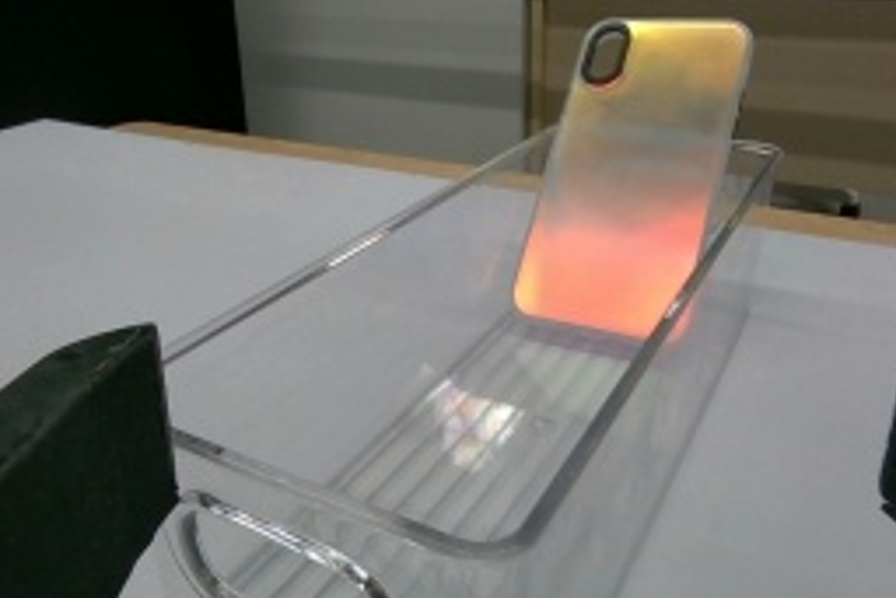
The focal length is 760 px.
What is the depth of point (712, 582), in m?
0.20
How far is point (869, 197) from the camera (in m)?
1.34
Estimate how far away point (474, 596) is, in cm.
12.0
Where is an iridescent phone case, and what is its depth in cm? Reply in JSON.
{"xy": [642, 148], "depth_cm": 31.7}
